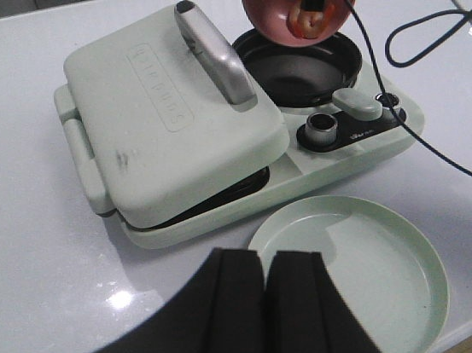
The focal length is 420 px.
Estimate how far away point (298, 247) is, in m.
0.420
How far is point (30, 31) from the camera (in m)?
0.700
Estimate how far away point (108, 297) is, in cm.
39.0
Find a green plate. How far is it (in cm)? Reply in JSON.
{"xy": [385, 269], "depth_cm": 40.3}
